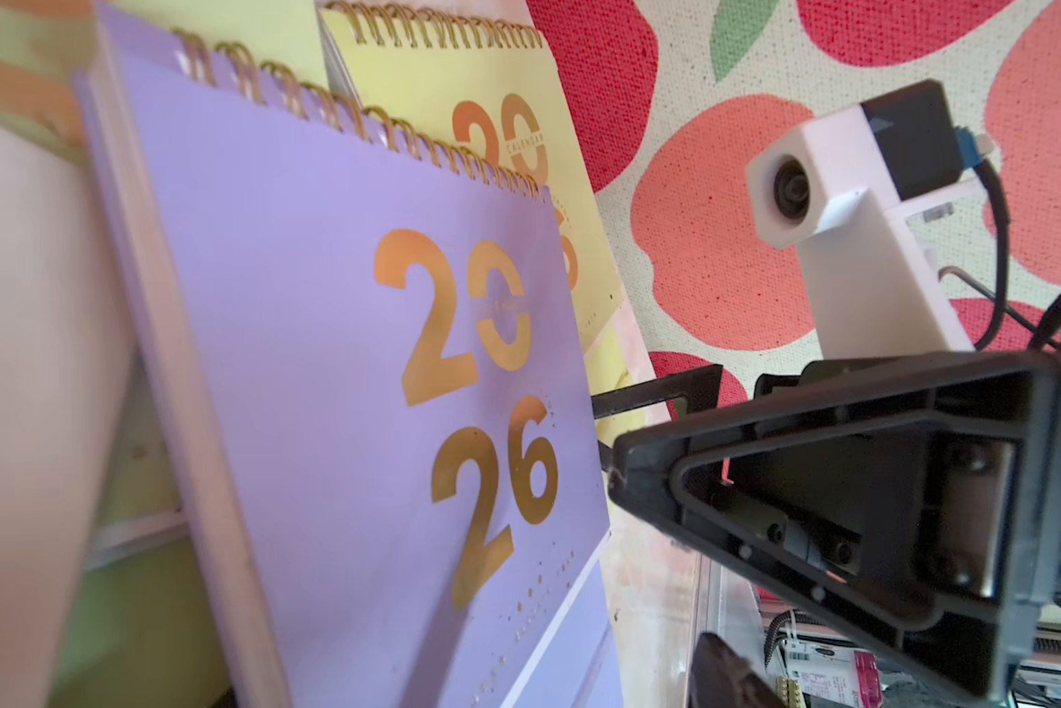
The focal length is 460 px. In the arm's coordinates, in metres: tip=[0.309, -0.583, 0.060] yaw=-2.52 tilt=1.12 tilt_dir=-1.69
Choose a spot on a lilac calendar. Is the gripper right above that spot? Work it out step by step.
Lilac calendar: pixel (372, 274)
Spot straight below the gripper: (455, 649)
Error right in the image ≈ -0.032 m
Error up in the image ≈ 0.069 m
Image right, in the arm's axes = (cos(yaw), sin(yaw)) = (cos(-2.52), sin(-2.52)) = (-0.813, -0.582)
Image up, in the arm's axes = (-sin(yaw), cos(yaw)) = (0.582, -0.813)
Move = error right · image right + error up · image up = -0.032 · (-0.813, -0.582) + 0.069 · (0.582, -0.813) = (0.066, -0.037) m
Goal = tip + move = (0.309, -0.583) + (0.066, -0.037) = (0.375, -0.620) m
Distance to move = √(0.066² + (-0.037)²) = 0.076 m
Lined up (within 0.02 m)? 0.076 ≥ 0.02, so no
